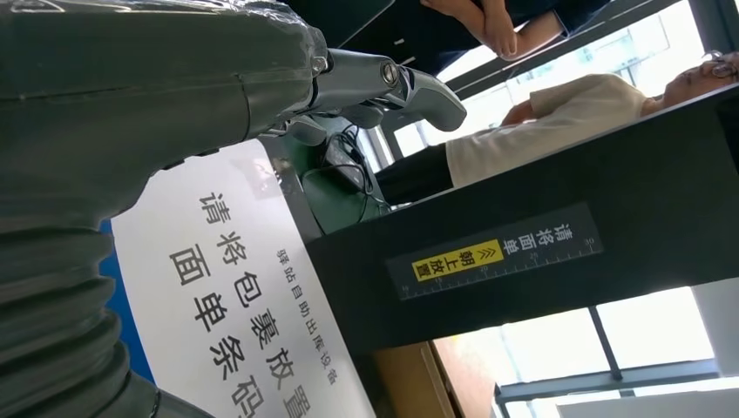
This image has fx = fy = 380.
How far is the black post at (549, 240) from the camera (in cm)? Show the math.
Actual size ~ 13.7 cm
Edge pixels: (522, 167), (574, 308)
Apparent size = sqrt((574 - 522)**2 + (308 - 167)**2) = 150 px
Depth = focal length * actual size / apparent size = 380 * 13.7 / 150 = 34.7 cm
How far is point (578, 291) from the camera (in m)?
0.338
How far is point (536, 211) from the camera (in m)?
0.340
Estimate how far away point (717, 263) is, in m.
0.296
